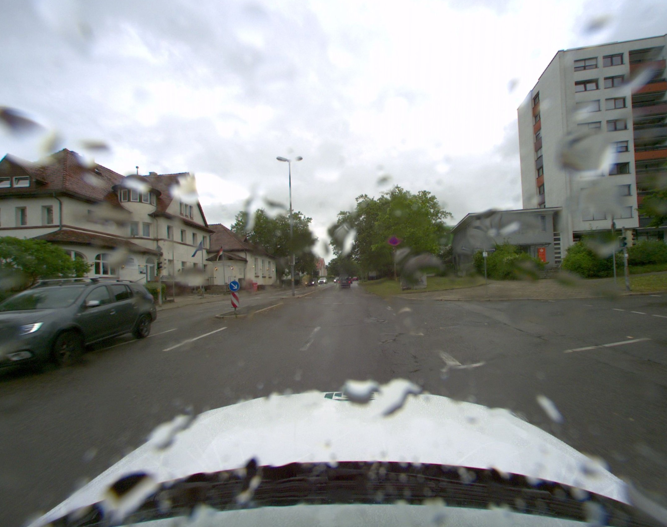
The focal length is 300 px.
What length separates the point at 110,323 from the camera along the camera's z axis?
675 centimetres

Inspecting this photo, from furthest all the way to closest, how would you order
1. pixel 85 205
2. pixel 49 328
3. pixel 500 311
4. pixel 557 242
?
pixel 557 242 → pixel 85 205 → pixel 500 311 → pixel 49 328

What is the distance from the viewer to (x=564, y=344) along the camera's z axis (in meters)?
6.10

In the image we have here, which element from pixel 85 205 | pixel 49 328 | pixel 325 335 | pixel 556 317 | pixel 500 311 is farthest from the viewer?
pixel 85 205

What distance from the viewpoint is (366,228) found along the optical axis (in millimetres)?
43715

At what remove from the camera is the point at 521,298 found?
51.0ft

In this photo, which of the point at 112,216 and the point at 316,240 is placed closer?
the point at 112,216

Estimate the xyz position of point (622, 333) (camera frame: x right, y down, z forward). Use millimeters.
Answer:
(6844, 1628, 6824)

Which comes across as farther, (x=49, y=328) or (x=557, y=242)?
(x=557, y=242)

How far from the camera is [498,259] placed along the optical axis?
31.0 m

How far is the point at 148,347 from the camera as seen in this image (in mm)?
6927

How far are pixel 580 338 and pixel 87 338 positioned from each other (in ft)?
34.2

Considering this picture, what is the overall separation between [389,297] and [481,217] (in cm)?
2542

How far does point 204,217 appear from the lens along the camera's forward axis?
39029 millimetres

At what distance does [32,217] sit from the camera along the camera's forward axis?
23.7 meters

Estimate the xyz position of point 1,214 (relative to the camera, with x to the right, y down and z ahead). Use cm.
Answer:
(-2482, -356, 2397)

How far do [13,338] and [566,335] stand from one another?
10854 millimetres

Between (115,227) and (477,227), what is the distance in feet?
132

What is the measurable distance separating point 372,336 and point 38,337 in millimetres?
6346

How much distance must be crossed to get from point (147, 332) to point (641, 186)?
52.5m

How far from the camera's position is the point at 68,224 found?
938 inches

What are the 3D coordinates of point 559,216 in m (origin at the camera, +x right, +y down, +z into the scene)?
(29.33, -5.96, 38.46)

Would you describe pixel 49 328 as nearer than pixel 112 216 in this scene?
Yes
